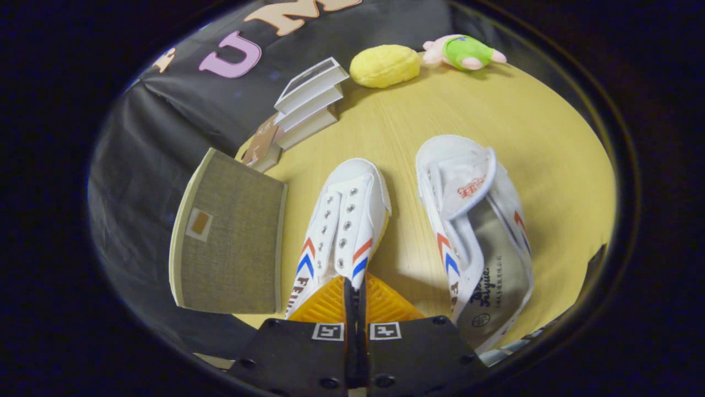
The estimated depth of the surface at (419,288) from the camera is 16 cm.
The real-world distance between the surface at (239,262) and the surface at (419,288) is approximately 23 cm.
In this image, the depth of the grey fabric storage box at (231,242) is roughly 20 cm.
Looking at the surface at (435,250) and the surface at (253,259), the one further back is the surface at (253,259).
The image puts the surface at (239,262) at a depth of 20 cm.
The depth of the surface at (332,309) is 9 cm.
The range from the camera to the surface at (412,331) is 6 cm.
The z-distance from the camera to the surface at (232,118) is 67 cm.
